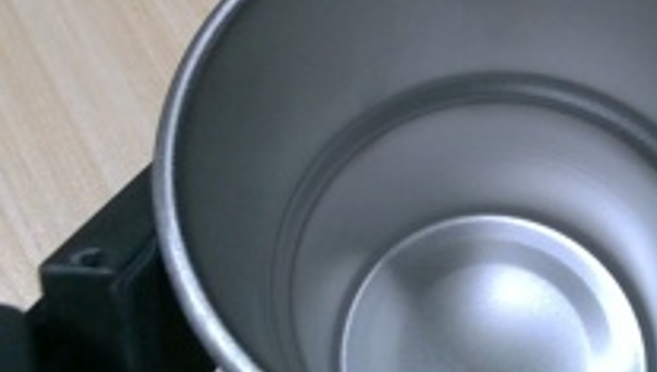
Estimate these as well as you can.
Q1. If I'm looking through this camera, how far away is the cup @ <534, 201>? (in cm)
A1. 11.4 centimeters

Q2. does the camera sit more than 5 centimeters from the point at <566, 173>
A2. yes

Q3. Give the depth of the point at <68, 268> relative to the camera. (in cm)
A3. 6.7 centimeters

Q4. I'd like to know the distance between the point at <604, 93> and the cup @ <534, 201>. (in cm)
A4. 2.5 centimeters

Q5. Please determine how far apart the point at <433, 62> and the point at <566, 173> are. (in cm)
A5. 3.0 centimeters

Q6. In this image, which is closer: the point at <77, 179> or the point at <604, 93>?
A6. the point at <604, 93>

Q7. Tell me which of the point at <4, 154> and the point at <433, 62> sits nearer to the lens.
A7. the point at <433, 62>

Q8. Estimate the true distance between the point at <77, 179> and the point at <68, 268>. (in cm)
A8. 12.0 centimeters

